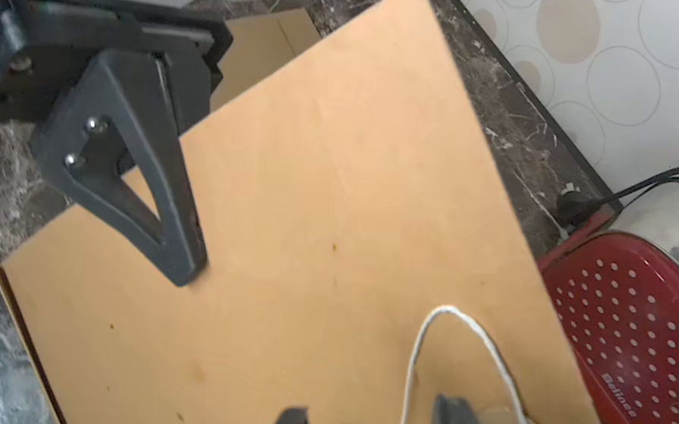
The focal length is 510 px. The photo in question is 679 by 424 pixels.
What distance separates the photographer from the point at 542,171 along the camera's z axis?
2.240ft

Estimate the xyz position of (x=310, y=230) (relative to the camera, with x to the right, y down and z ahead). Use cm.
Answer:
(-0.8, 0.5, 16.6)

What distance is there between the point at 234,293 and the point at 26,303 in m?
0.168

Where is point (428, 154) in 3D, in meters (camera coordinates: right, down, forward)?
(0.025, -0.015, 0.137)

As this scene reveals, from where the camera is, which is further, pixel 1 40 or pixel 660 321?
pixel 660 321

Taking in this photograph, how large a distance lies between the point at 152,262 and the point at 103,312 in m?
0.064

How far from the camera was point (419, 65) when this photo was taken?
5.18 inches

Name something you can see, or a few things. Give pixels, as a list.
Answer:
- white string (448,310)

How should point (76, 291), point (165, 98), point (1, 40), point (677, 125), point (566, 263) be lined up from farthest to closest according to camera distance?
point (677, 125) → point (566, 263) → point (76, 291) → point (165, 98) → point (1, 40)

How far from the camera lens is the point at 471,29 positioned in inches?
30.65

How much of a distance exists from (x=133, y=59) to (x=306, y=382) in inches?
4.84

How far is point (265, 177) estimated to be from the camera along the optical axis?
172 mm

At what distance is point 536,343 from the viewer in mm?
134

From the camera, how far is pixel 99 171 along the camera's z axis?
0.211 meters

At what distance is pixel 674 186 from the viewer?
19.66 inches

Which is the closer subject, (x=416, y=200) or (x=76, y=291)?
(x=416, y=200)

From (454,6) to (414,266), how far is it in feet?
2.451

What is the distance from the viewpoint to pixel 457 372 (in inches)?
5.85
